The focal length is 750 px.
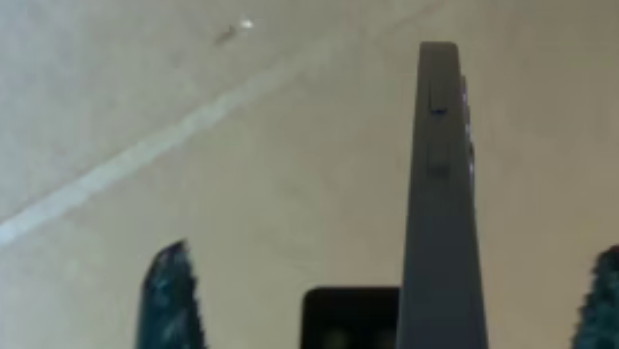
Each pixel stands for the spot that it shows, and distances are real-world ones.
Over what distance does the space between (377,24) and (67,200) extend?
21.6 centimetres

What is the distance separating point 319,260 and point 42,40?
9.46 inches

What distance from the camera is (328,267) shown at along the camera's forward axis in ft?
1.89

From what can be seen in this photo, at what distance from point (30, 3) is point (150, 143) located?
0.329 ft

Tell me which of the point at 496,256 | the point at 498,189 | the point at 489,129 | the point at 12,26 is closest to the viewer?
the point at 12,26

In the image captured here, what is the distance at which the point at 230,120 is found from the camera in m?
0.48

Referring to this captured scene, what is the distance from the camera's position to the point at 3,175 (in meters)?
0.47

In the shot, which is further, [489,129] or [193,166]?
[489,129]

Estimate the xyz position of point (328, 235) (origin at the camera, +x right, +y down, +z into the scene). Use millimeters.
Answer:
(16, 45, 555)

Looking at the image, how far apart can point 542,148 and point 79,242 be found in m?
0.33

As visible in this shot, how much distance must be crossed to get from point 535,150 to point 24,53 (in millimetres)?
337

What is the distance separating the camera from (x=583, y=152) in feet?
1.84

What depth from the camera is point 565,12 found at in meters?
0.48

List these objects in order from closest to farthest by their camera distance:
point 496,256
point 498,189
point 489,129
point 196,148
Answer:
1. point 196,148
2. point 489,129
3. point 498,189
4. point 496,256

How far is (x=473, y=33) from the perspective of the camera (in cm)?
47.4

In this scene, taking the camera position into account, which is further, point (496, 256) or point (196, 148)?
point (496, 256)

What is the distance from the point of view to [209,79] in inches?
17.97

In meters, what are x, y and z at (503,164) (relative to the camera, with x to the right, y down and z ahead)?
(0.146, -0.009, 0.548)

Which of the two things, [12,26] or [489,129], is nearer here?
[12,26]

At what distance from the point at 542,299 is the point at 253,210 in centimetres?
30.5

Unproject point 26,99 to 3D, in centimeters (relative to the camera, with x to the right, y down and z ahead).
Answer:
(-14.7, -3.8, 44.3)

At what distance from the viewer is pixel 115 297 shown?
54.5cm

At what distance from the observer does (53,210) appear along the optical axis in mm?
491
